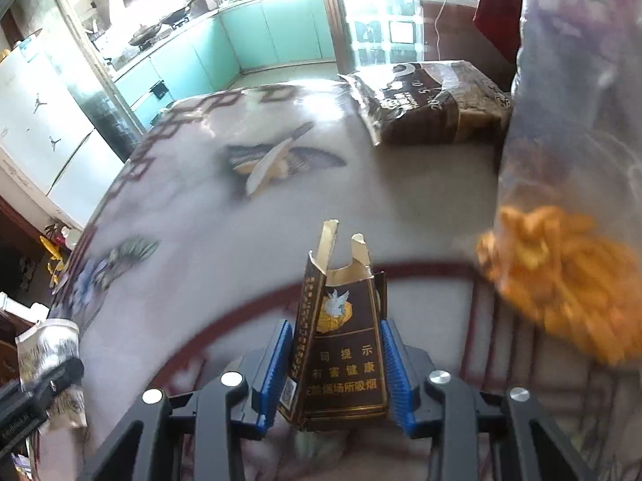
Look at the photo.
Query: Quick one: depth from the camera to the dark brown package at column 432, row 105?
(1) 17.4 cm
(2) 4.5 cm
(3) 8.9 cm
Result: 1
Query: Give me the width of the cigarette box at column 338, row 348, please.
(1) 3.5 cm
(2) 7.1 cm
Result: 1
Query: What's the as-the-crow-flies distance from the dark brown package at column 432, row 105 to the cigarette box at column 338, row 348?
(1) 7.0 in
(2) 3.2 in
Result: 1
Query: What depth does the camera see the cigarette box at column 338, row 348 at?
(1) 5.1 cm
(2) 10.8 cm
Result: 2
